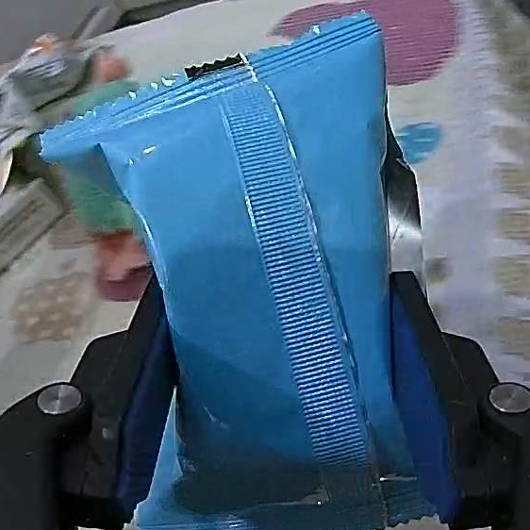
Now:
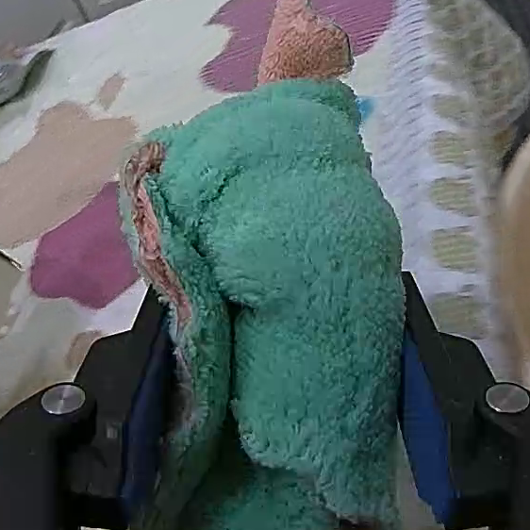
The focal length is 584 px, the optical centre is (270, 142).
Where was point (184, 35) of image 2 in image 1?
[246, 43]
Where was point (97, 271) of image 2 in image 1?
hidden
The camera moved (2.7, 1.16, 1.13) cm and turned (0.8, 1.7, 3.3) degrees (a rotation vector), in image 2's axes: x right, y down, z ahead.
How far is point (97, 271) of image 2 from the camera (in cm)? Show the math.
In image 1: hidden, so can't triangulate
Depth by eye ≈ 25.6 cm
